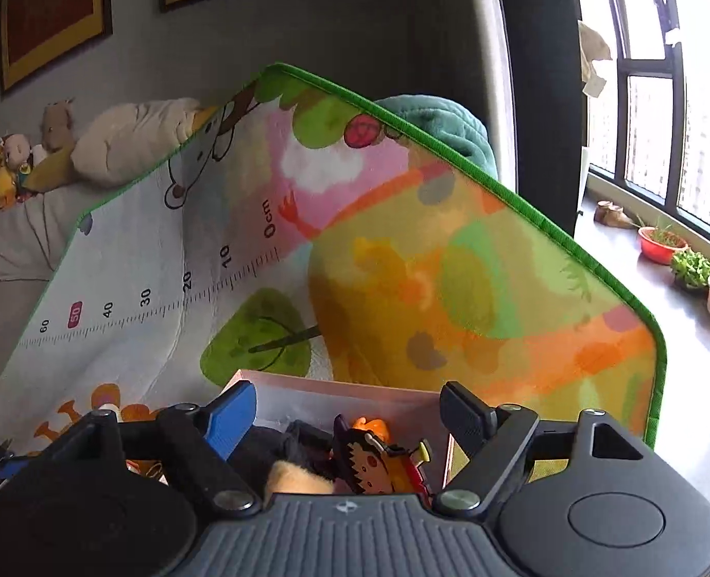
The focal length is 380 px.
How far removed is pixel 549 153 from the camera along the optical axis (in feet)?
2.674

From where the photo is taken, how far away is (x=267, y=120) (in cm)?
45.5

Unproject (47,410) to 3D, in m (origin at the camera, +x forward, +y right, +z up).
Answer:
(0.370, -0.409, -0.161)

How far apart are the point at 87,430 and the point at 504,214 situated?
1.066ft

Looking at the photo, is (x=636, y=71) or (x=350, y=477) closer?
(x=350, y=477)

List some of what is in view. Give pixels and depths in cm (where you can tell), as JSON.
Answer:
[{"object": "sofa", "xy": [6, 247]}, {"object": "box", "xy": [341, 391], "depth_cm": 31.6}]

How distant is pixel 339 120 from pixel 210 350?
32.5 cm

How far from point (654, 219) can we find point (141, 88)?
288.2 cm

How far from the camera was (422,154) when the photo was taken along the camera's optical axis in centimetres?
33.4

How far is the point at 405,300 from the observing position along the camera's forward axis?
352 millimetres

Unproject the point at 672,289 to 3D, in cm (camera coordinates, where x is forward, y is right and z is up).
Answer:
(147.4, 162.8, 0.5)

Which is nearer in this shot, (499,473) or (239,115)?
(499,473)

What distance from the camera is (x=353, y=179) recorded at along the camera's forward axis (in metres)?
0.370

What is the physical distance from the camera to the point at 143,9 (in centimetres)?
90.1

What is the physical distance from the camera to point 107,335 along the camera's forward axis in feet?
1.834

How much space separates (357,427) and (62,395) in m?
0.413

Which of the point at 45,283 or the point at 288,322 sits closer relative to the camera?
the point at 288,322

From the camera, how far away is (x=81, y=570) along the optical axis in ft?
0.102
